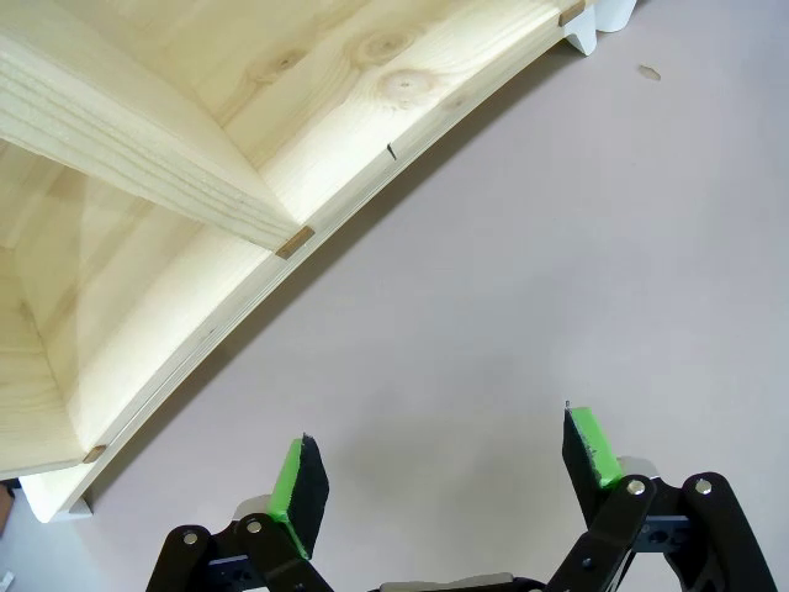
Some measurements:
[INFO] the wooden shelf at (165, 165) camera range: 11.6cm
